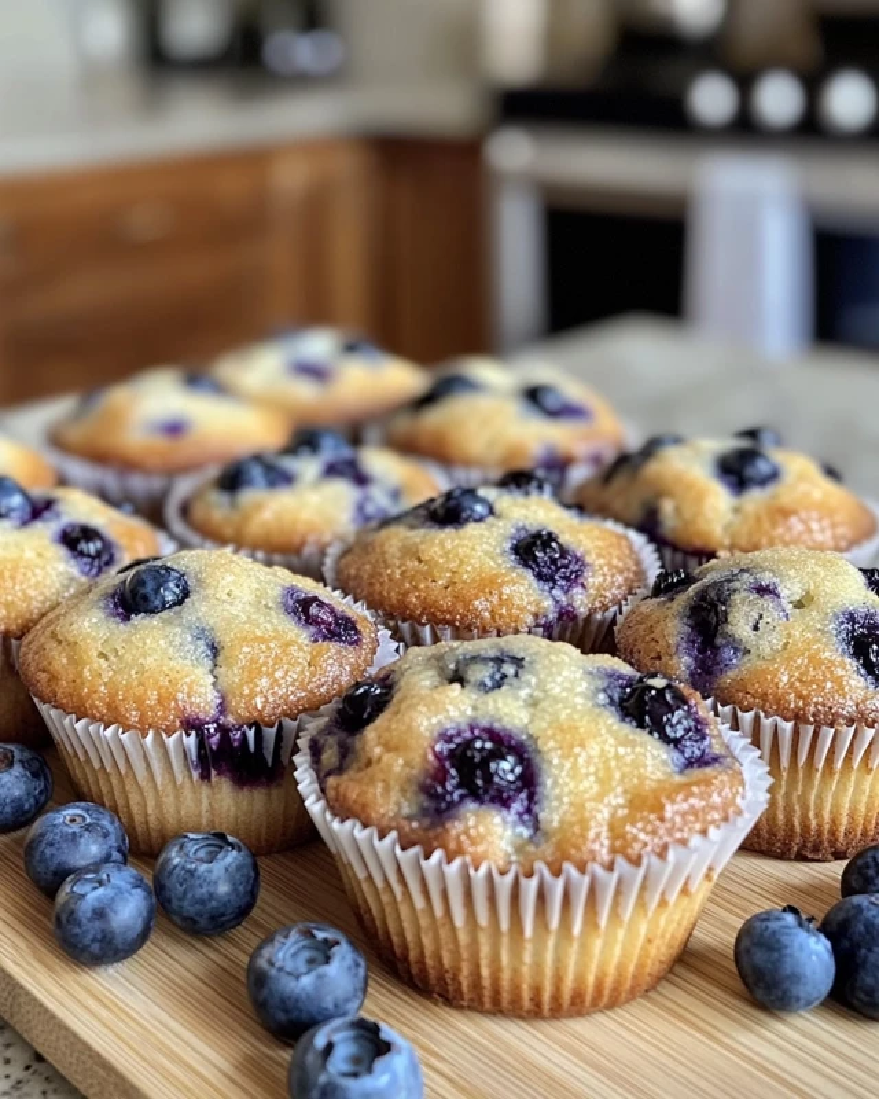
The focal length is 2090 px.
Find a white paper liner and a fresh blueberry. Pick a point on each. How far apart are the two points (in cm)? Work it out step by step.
White paper liner: at (540, 884), depth ≈ 32.5 cm
Fresh blueberry: at (305, 978), depth ≈ 32.1 cm
Gap in the image plane ≈ 3.9 cm
Depth gap = 32.5 − 32.1 = 0.4 cm
Total distance = √(gap in the image plane² + depth gap²) = √(3.9² + 0.4²) = 3.9 cm
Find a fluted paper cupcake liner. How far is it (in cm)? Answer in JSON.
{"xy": [529, 910], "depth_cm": 32.8}
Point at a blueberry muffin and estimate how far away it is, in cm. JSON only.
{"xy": [528, 818], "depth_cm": 33.0}
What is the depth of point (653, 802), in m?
0.330
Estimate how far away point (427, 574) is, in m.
0.413
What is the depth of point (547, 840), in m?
0.328
